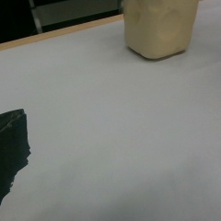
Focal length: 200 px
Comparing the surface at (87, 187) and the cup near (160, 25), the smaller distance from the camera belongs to the surface at (87, 187).
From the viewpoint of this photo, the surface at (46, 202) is 14.9 cm away.
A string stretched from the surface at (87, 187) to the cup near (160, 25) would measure 21.4 cm.
